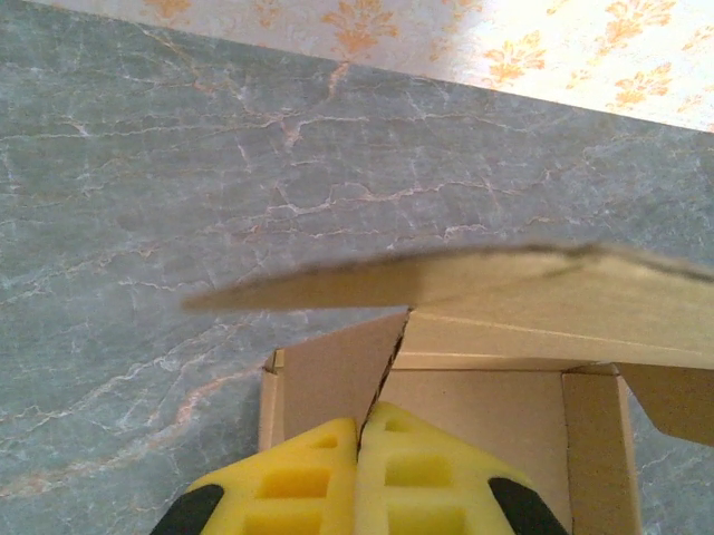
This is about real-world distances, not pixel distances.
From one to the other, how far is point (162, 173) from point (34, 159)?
0.241 feet

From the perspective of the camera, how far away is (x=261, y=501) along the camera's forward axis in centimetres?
6.0

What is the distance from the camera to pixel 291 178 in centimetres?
31.4

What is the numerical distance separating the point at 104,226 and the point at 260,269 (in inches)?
3.81

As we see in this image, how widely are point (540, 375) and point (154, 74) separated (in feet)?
1.083

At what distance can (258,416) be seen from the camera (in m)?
0.251

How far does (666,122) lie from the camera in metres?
0.471

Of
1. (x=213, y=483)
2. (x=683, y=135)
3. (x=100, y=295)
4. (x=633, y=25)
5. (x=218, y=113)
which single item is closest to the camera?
(x=213, y=483)

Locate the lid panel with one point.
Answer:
(536,284)

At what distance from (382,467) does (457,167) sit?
0.327 m

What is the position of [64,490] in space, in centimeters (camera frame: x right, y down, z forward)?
(-14.1, 10.9, 21.3)

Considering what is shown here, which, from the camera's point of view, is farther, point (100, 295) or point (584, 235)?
point (584, 235)

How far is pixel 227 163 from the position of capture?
0.304 meters

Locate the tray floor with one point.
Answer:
(480,414)

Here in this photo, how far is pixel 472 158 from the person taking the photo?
1.219 feet

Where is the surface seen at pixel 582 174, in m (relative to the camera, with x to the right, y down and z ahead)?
(0.215, -0.087, 0.405)

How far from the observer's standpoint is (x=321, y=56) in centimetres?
36.4

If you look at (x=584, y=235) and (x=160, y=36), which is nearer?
(x=160, y=36)

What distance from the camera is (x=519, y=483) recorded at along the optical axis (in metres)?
0.062
